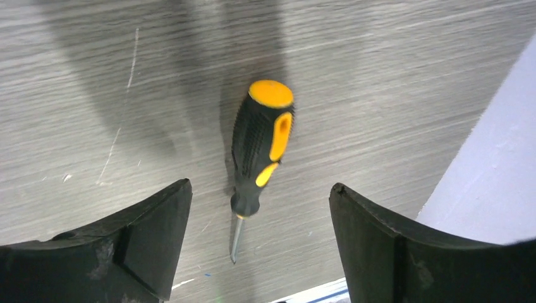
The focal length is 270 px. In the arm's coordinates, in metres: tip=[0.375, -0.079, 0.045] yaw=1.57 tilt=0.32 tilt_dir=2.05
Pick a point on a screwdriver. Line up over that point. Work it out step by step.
Screwdriver: pixel (265, 116)
Spot straight below the gripper: (255, 178)
Error right in the image ≈ 0.005 m
Error up in the image ≈ 0.043 m
Image right, in the arm's axes = (cos(yaw), sin(yaw)) = (cos(1.57), sin(1.57)) = (0.001, 1.000)
Image up, in the arm's axes = (-sin(yaw), cos(yaw)) = (-1.000, 0.001)
Move = error right × image right + error up × image up = 0.005 × (0.001, 1.000) + 0.043 × (-1.000, 0.001) = (-0.043, 0.005) m
Target = tip + move = (0.375, -0.079) + (-0.043, 0.005) = (0.332, -0.074) m
Distance to move = √((-0.043)² + 0.005²) = 0.043 m
Lined up before moving (within 0.02 m)? 0.043 ≥ 0.02, so no
